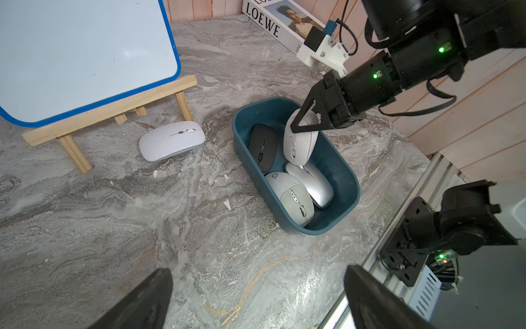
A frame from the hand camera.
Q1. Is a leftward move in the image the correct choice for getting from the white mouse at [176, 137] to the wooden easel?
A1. yes

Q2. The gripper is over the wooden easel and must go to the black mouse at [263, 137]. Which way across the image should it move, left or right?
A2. right

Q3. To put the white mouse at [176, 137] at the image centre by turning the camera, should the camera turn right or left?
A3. left

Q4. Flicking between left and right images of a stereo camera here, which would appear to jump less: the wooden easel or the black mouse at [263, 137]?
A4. the black mouse

